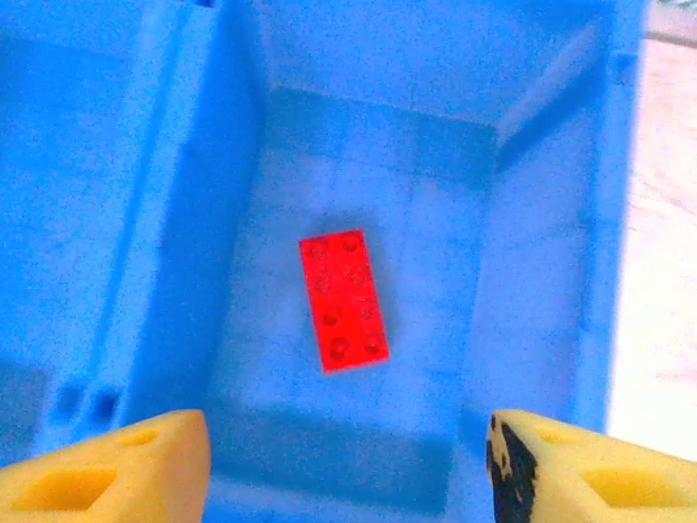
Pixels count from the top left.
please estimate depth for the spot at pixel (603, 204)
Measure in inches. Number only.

6.5

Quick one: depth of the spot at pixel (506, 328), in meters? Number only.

0.222

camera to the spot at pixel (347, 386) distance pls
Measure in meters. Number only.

0.258

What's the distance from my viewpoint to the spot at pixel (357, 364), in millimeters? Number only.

241

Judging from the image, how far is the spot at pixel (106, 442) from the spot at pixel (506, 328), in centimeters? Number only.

17.8

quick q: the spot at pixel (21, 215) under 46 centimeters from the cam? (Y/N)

Y

